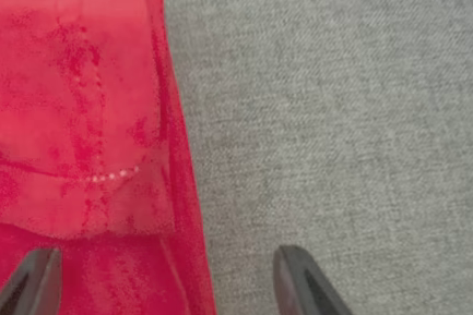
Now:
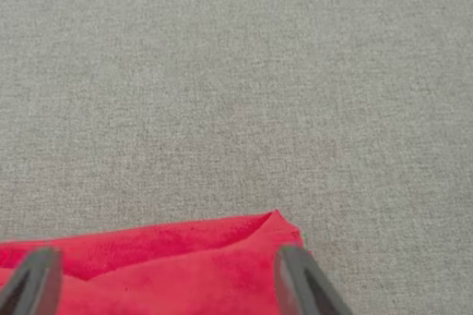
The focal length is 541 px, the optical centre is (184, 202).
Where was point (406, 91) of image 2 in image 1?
out of view
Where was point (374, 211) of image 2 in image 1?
out of view
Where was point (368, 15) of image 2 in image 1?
out of view
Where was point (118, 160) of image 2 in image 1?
out of view
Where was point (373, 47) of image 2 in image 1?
out of view
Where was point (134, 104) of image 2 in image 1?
out of view
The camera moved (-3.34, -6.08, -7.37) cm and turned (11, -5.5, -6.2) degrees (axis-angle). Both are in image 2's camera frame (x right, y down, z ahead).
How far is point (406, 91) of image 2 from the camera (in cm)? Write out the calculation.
Match in image 1: out of view, so can't triangulate
Depth ≈ 26.4 cm
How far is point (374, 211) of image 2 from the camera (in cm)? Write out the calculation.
Match in image 1: out of view, so can't triangulate
Depth ≈ 23.4 cm
